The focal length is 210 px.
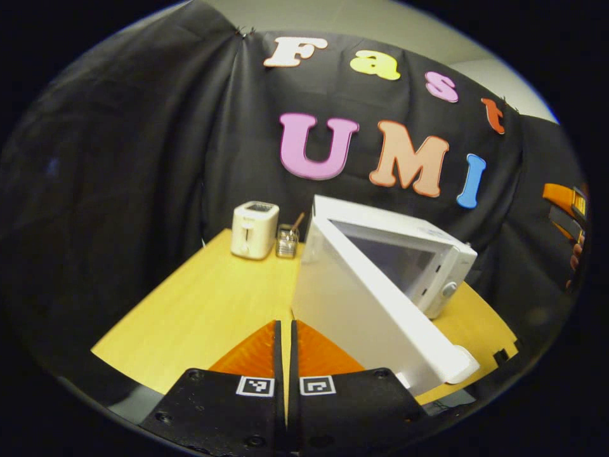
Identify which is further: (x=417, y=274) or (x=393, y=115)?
(x=393, y=115)

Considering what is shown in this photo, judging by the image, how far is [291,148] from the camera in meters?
0.733

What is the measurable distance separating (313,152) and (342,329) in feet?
2.299

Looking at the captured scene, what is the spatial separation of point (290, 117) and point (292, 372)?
843 mm

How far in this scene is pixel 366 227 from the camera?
385 mm

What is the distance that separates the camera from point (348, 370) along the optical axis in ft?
0.248

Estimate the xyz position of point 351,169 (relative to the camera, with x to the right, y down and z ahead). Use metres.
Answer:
(0.185, -0.256, 0.741)

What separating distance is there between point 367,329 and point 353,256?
106mm

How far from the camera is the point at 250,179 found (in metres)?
0.774

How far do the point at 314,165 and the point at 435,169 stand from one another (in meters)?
0.526

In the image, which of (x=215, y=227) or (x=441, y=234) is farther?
(x=215, y=227)

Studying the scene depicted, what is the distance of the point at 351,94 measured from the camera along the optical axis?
642 mm

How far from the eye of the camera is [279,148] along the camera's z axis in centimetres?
73.6

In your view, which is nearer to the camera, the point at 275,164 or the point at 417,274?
the point at 417,274

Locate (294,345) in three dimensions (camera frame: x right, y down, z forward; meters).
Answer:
(-0.004, 0.077, 0.099)

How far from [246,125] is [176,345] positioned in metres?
0.848

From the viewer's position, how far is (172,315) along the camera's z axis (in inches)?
12.32

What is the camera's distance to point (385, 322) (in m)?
0.148

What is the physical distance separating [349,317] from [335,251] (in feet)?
0.317

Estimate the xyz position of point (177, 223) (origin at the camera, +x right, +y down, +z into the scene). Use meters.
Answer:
(-0.474, -0.023, 0.654)

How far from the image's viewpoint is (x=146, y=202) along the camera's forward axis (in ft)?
1.580
